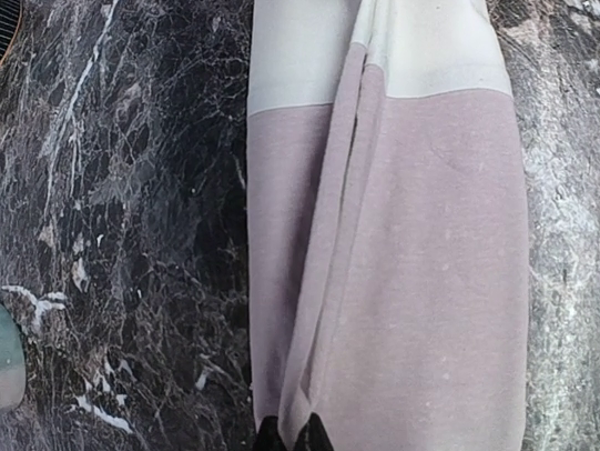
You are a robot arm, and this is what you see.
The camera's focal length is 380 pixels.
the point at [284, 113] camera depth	12.9 centimeters
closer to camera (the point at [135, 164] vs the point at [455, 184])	the point at [455, 184]
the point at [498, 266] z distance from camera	10.5 centimeters
